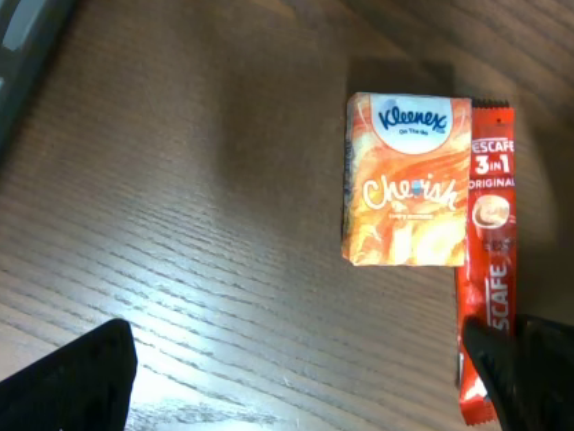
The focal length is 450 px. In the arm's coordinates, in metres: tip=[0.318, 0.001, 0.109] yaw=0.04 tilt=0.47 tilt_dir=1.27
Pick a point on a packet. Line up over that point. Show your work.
Packet: pixel (487, 276)
Going straight down, the gripper lands at: (277, 254)
Gap right in the image ≈ 0.101 m
Gap up in the image ≈ -0.010 m
Image right, in the arm's axes = (cos(yaw), sin(yaw)) = (cos(0.04), sin(0.04)) = (0.999, 0.040)
Image up, in the arm's axes = (-sin(yaw), cos(yaw)) = (-0.040, 0.999)
Move = gap right × image right + gap up × image up = 0.101 × (0.999, 0.040) + (-0.010) × (-0.040, 0.999) = (0.101, -0.006) m
New position = tip + move = (0.318, 0.001) + (0.101, -0.006) = (0.419, -0.005) m
Distance to move = √(0.101² + (-0.006)²) = 0.101 m
Lined up already (within 0.02 m)? 0.101 ≥ 0.02, so no
